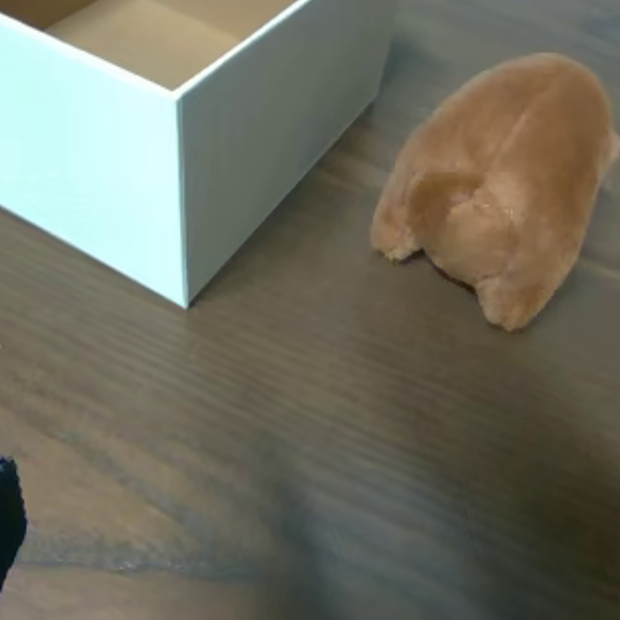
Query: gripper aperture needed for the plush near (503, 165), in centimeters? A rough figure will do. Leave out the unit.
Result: 8
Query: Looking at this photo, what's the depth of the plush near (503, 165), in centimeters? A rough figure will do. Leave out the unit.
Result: 24
